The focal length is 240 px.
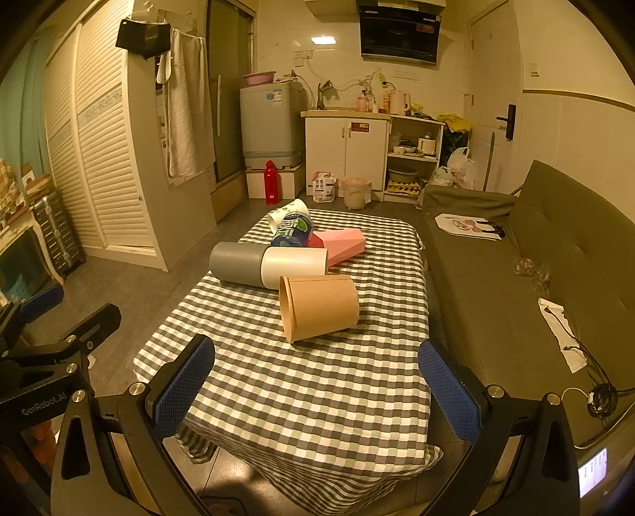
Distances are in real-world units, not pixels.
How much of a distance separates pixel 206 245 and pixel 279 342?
1.41m

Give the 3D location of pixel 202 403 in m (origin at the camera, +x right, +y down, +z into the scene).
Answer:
(-0.135, 0.159, 0.231)

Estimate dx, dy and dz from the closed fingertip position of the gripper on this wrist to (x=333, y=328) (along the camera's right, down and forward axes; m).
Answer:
(0.019, 0.040, 0.169)

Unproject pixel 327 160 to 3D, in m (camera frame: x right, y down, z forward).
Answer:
(0.088, -0.925, 2.005)

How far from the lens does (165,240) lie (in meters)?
1.23

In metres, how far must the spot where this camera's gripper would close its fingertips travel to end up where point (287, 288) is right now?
0.15

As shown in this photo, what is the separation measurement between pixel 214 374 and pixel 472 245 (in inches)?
41.42

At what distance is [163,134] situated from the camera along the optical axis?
1036 mm

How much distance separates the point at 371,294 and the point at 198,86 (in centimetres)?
163.4

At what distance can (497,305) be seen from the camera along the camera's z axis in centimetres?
62.1

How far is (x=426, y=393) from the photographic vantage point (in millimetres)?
243

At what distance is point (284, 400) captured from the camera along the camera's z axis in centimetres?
24.4

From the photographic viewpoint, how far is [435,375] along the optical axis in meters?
0.09

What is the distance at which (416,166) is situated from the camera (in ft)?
6.67

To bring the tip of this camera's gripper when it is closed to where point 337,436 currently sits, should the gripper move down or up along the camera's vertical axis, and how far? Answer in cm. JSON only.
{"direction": "down", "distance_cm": 13.8}

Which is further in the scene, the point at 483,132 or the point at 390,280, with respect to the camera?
the point at 483,132

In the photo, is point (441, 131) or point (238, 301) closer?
point (238, 301)

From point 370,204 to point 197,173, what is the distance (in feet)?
4.62

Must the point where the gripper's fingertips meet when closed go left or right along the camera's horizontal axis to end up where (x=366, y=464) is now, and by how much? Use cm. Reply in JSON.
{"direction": "right", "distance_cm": 4.8}

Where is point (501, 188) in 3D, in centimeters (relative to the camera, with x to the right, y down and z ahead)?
(125.7, -53.7, 126.6)

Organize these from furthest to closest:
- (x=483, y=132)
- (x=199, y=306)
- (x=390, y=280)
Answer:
1. (x=483, y=132)
2. (x=390, y=280)
3. (x=199, y=306)

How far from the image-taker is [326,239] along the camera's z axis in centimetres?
42.2

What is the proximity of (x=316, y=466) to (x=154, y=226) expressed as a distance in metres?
1.37

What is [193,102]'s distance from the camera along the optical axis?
1114 millimetres

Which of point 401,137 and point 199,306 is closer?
point 199,306

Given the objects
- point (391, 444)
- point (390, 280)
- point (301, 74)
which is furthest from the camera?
point (301, 74)

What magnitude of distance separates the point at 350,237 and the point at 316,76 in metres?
2.30
